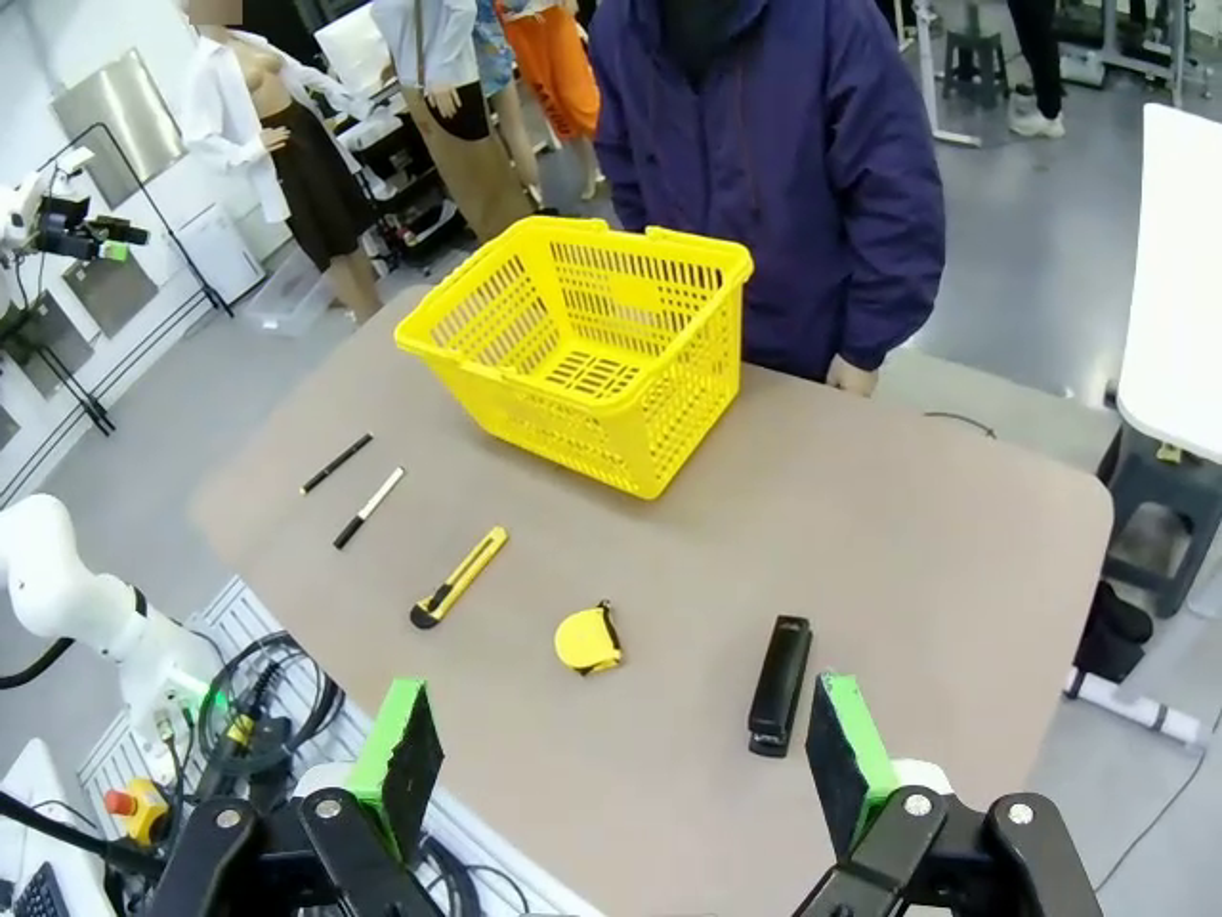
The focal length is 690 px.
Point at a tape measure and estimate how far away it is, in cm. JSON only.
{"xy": [590, 639], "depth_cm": 63.6}
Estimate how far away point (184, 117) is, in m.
1.745
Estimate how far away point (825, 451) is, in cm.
72.3
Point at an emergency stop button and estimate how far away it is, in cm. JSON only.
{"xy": [132, 805], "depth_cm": 73.5}
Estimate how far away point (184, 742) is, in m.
0.830
